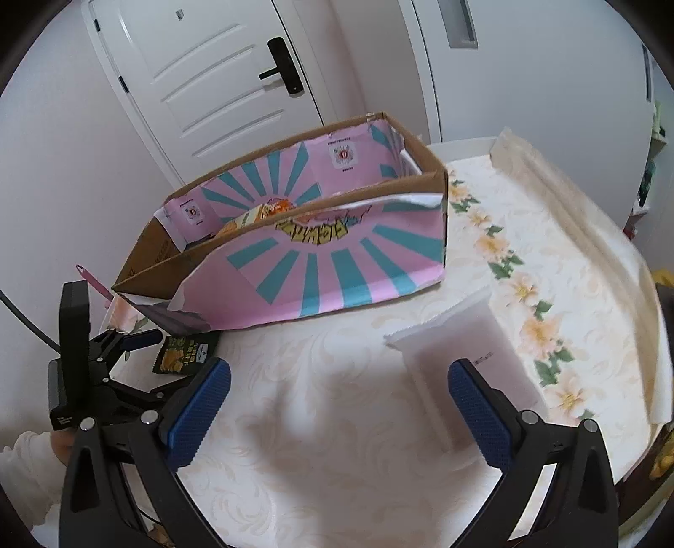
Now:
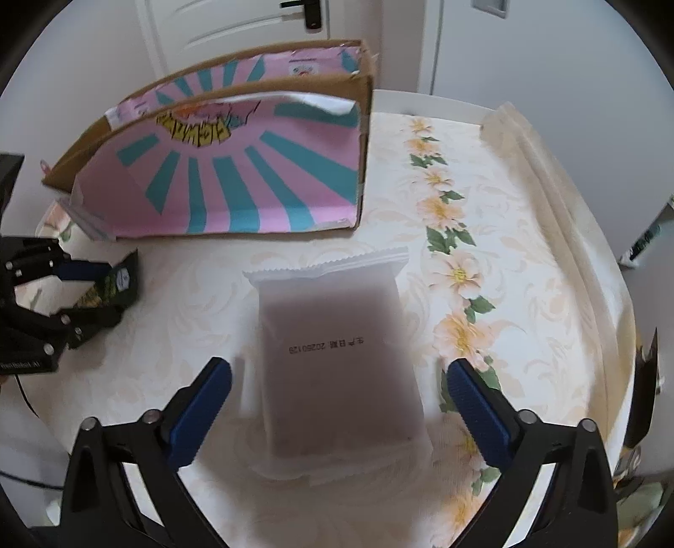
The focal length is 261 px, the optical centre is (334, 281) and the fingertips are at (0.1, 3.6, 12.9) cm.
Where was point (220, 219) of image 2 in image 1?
[333, 298]
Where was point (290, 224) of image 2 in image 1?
[397, 290]
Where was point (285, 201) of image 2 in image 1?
[391, 273]
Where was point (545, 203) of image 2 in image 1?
[561, 209]
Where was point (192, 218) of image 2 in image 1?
[305, 303]
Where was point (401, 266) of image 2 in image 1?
[488, 299]
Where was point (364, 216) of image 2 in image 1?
[445, 268]
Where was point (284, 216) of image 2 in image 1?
[391, 285]
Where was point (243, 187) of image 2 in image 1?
[356, 269]
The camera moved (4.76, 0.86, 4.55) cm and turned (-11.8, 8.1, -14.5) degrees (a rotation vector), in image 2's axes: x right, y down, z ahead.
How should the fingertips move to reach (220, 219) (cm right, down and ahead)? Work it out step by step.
Same point in image 1: (333, 298)
Lens distortion: too large to triangulate
Depth ≈ 15.9 cm
Right of the camera ≈ -7.6 cm
Down from the camera ≈ -4.2 cm
Offset = (right, down, depth) - fingertips = (-7.6, -4.2, 15.9) - (0.1, 3.6, 12.9) = (-7.7, -7.8, 3.0) cm
Would closing now pinch that exact spot? no
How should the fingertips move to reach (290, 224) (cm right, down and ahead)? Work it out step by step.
Same point in image 1: (397, 290)
Lens distortion: small
With the camera's turn undone = (397, 290) rotated by (11.8, -8.1, 14.5) degrees = (362, 247)
Parallax in x = 362 - 290 = 72 px
Pixels from centre = 362 - 334 = 28 px
Depth = (focal length * move right - pixels from centre * move ahead) / parallax = (261 * 4.76 - 28 * 4.55) / 72 = (1242.36 - 127.4) / 72 = 1114.96 / 72 = 15.5 cm
Right of the camera ≈ -2.7 cm
Down from the camera ≈ -3.5 cm
Offset = (right, down, depth) - fingertips = (-2.7, -3.5, 15.5) - (0.1, 3.6, 12.9) = (-2.8, -7.1, 2.6) cm
Would closing now pinch that exact spot? no
